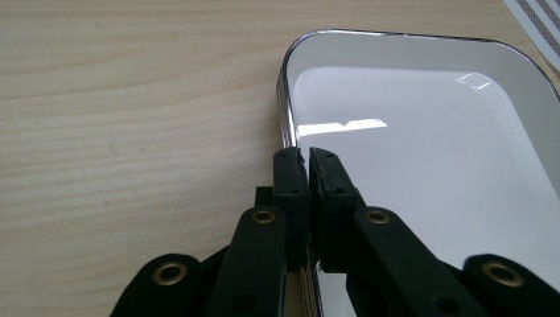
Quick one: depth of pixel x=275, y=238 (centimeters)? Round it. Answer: 6cm
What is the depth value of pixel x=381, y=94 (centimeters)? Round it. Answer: 17cm
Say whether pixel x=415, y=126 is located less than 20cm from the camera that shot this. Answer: Yes
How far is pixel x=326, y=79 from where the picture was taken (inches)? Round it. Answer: 6in
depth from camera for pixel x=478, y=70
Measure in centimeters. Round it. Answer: 18cm
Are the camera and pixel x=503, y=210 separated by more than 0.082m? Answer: Yes
